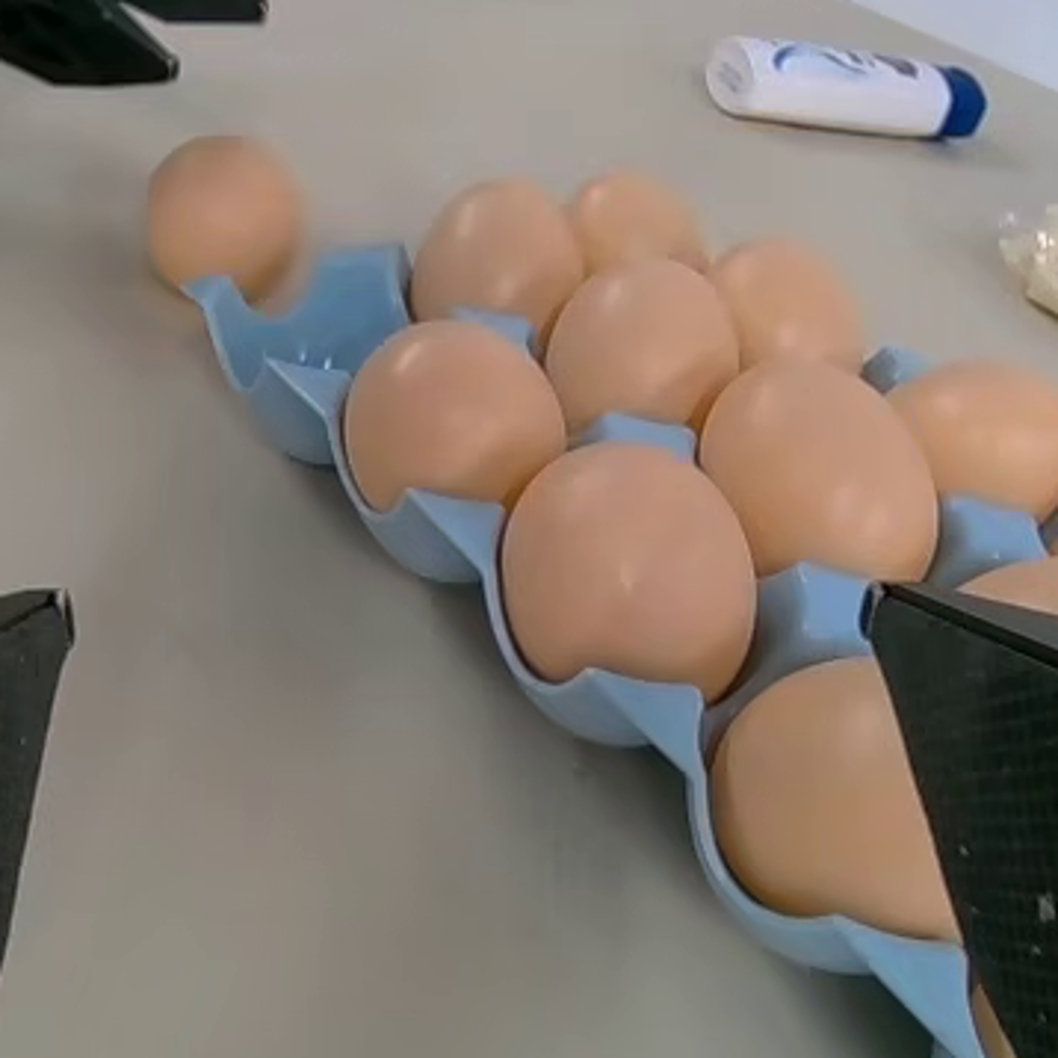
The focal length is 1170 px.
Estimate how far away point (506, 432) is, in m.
0.211
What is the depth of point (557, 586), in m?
0.187
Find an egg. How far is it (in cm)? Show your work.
Position in the image: (625, 557)
Edges: (500, 551), (753, 580)
Apparent size = √((753 − 500)² + (580 − 551)²) = 255 px
True size ≈ 4.2 cm
Distance from the camera = focal length × true size / apparent size = 1170 × 4.2 / 255 = 19.3 cm
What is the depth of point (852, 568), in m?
0.207
